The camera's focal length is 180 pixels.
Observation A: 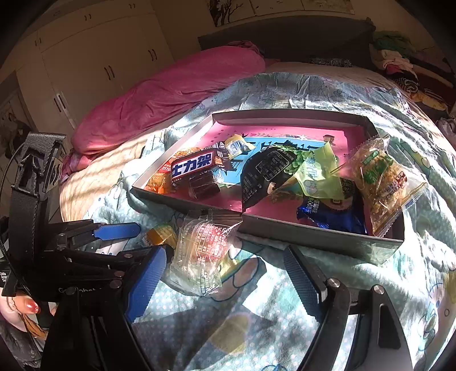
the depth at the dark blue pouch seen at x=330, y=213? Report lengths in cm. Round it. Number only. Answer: 12
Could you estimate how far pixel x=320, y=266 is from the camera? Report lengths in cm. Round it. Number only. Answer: 12
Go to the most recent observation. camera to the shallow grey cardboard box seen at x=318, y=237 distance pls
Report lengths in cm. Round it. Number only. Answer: 11
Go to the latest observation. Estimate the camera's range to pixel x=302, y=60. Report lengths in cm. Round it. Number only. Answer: 123
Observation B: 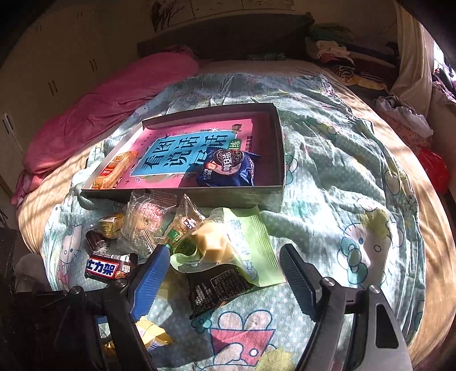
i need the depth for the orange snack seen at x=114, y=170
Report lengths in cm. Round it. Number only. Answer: 24
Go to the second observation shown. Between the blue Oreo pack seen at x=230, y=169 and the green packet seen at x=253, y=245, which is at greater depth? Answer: blue Oreo pack
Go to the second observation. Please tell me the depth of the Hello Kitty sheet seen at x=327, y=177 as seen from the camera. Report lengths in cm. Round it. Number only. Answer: 20
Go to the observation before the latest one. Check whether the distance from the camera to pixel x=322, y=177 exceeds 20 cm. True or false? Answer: false
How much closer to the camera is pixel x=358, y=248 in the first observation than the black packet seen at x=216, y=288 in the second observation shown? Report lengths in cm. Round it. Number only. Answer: 3
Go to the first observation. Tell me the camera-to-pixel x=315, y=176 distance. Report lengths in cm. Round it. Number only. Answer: 14
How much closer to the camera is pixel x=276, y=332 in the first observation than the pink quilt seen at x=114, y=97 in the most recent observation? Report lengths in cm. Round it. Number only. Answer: 44
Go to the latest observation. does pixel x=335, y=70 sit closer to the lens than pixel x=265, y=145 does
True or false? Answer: false
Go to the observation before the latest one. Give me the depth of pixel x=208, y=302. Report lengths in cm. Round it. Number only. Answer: 13
